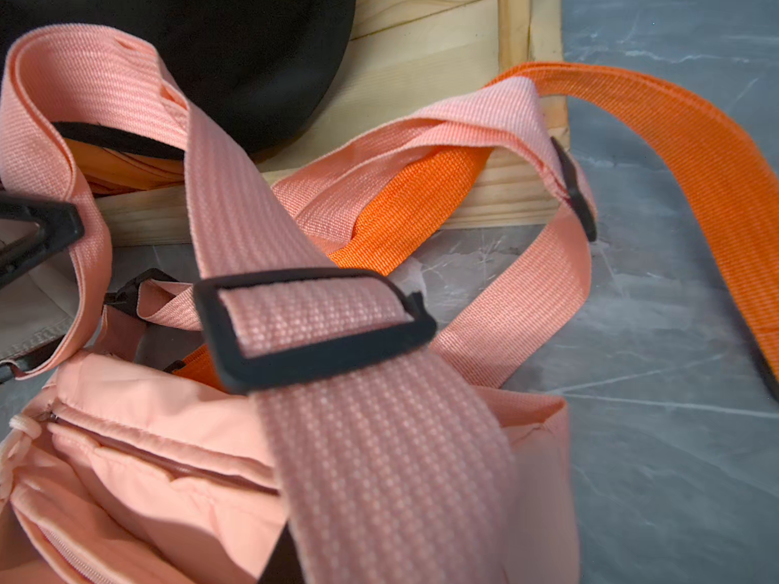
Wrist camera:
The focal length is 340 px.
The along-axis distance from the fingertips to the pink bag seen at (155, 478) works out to 2.8 cm.
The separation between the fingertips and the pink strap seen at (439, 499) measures 4.1 cm.
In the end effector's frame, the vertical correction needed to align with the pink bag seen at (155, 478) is 3.6 cm down.
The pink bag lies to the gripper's left.
